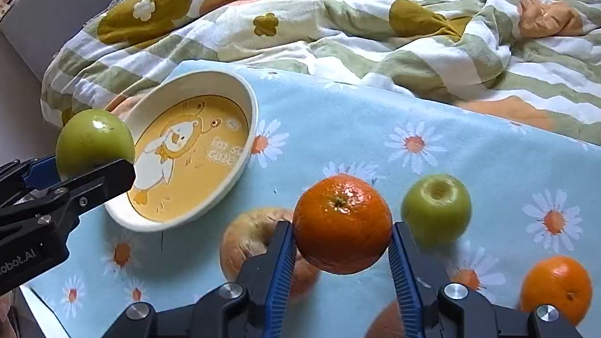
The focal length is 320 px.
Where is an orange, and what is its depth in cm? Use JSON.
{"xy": [343, 222], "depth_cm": 10.2}
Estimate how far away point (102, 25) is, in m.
0.71
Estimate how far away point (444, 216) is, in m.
0.20
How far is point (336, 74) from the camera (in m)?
0.57
